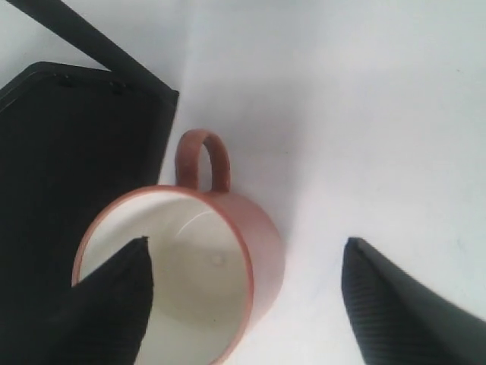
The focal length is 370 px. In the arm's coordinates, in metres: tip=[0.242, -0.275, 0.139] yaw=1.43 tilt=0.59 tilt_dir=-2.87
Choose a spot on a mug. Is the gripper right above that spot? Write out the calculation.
Mug: pixel (262, 243)
Spot straight below the gripper: (294, 249)
Offset right in the picture ≈ -0.009 m
Offset up in the picture ≈ 0.005 m
Picture right, in the arm's axes = (cos(yaw), sin(yaw)) = (cos(1.43), sin(1.43)) = (0.140, 0.990)
Picture up, in the arm's axes = (-sin(yaw), cos(yaw)) = (-0.990, 0.140)
Move = offset right * picture right + offset up * picture up = -0.009 * (0.140, 0.990) + 0.005 * (-0.990, 0.140) = (-0.006, -0.008) m
New position = tip + move = (0.242, -0.275) + (-0.006, -0.008) = (0.236, -0.283) m
Distance to move = sqrt((-0.006)^2 + (-0.008)^2) = 0.010 m
Lined up (within 0.02 m)? 0.010 < 0.02, so yes
